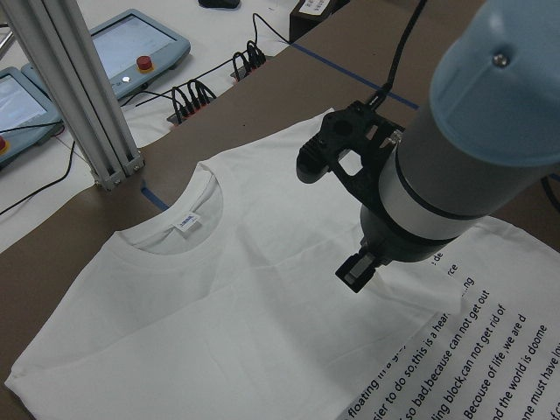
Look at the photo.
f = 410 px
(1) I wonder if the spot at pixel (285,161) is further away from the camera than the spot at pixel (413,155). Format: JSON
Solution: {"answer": true}
